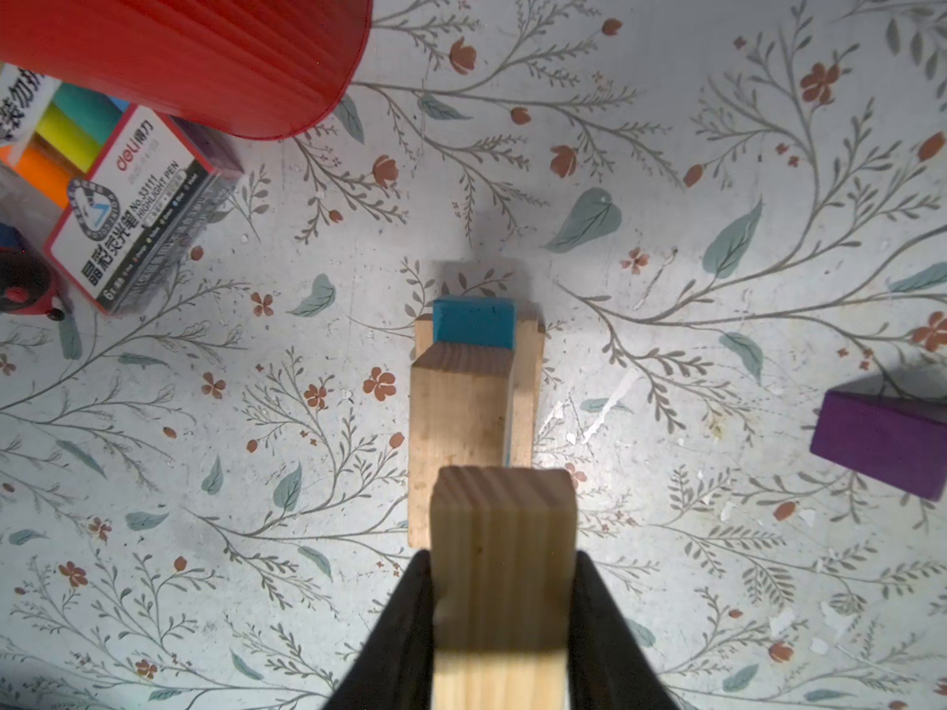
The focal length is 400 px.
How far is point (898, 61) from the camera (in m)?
0.144
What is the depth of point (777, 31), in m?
0.146
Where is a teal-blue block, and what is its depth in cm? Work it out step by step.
Location: (478, 321)
Opposite edges: (433, 319), (515, 324)
Size in pixels = √((515 - 433)² + (324 - 319)²) = 82 px
True size ≈ 2.9 cm
Depth = focal length · true size / size in pixels = 400 · 2.9 / 82 = 14.1 cm
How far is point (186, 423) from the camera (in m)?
0.220
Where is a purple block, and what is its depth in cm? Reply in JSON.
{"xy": [896, 439], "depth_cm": 15.8}
